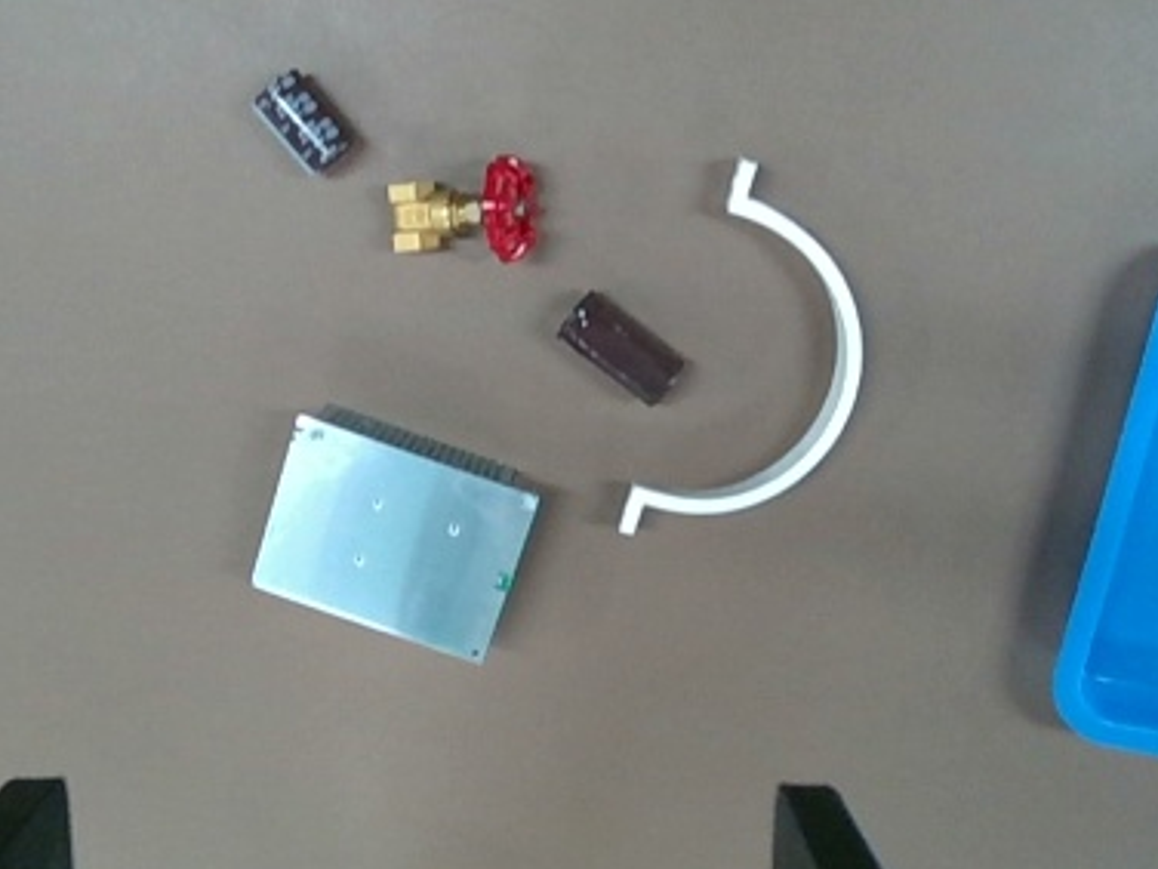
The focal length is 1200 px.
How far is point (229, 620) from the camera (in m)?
0.678
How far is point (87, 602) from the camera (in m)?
0.684
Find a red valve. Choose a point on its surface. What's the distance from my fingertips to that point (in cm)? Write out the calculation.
Where the fingertips would meet: pixel (421, 849), depth ≈ 16.4 cm
Red valve: pixel (509, 208), depth ≈ 57.0 cm
Forward = object depth − fingertip depth = 57.0 − 16.4 = 40.6 cm
Right of the fingertips ≈ 1.7 cm
Down from the fingertips ≈ -15.3 cm
Total distance = √(forward² + right² + down²) = √(40.6² + 1.7² + (-15.3)²) = 43.4 cm
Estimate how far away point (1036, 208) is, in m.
0.587
